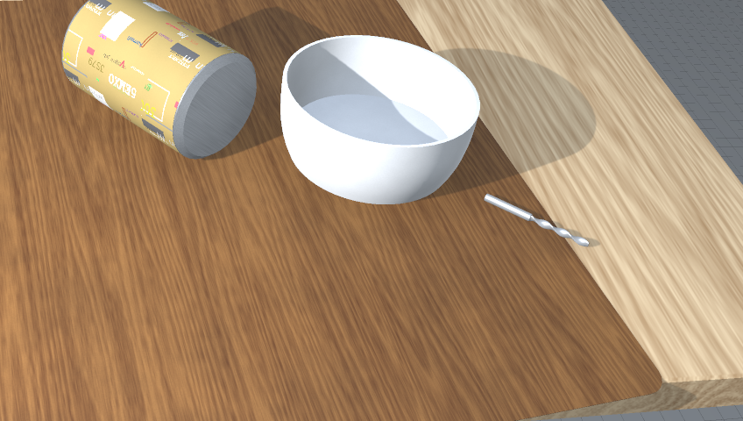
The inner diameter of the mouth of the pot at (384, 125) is 5 inches.
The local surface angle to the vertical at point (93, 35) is 39°.
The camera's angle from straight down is 51°.
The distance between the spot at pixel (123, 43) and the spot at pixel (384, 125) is 7 inches.
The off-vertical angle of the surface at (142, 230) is 90°.
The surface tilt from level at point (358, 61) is 85°.
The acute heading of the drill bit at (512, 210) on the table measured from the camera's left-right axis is 29°.
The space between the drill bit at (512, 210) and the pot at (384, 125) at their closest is 1 inch.
